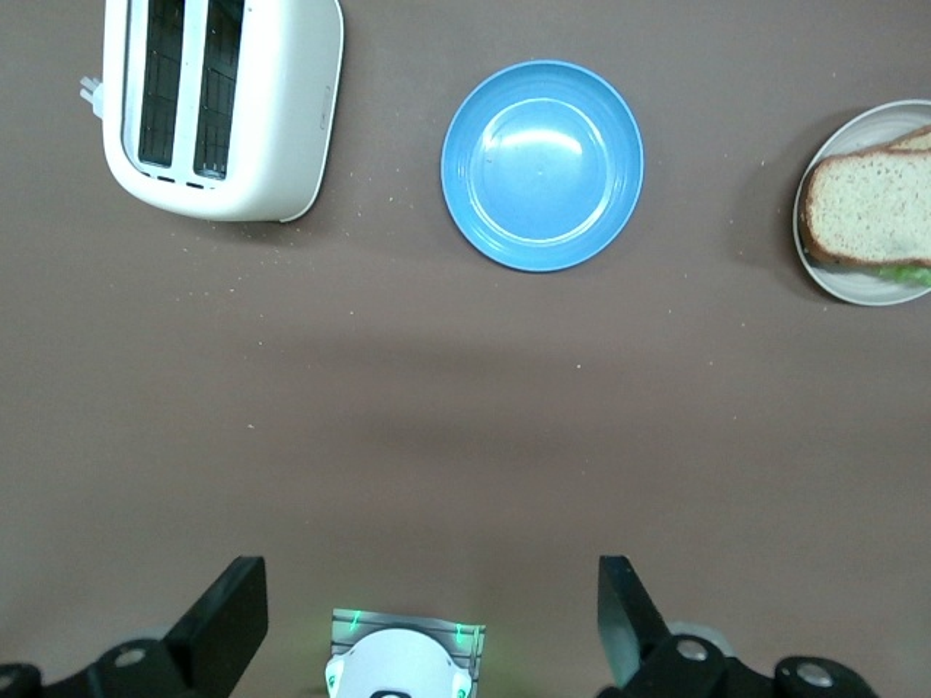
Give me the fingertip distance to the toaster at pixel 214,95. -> 404 millimeters
